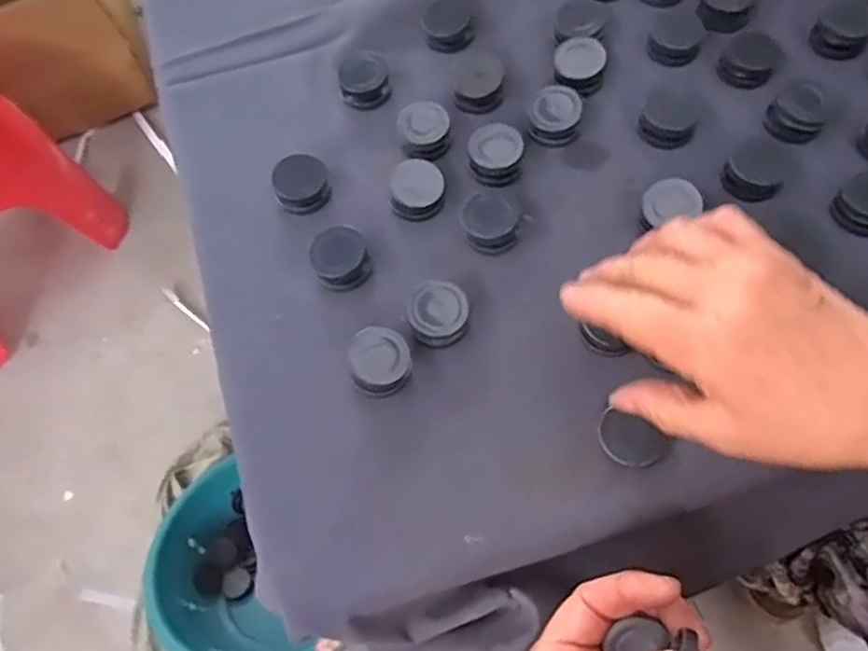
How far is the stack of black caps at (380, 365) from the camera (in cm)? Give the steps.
Endpoints: (380, 326), (380, 396)
True size ≈ 3.8 cm
Size in pixels = 396 - 326 = 70 px
Focal length ≈ 710 px
Distance from the camera = focal length × true size / size in pixels = 710 × 3.8 / 70 = 38.5 cm
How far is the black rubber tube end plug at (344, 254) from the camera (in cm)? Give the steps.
Endpoints: (340, 225), (340, 290)
True size ≈ 3.8 cm
Size in pixels = 290 - 225 = 65 px
Distance from the camera = focal length × true size / size in pixels = 710 × 3.8 / 65 = 41.5 cm
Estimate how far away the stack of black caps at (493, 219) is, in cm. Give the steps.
Endpoints: (490, 191), (490, 254)
True size ≈ 3.6 cm
Size in pixels = 254 - 191 = 63 px
Distance from the camera = focal length × true size / size in pixels = 710 × 3.6 / 63 = 40.6 cm
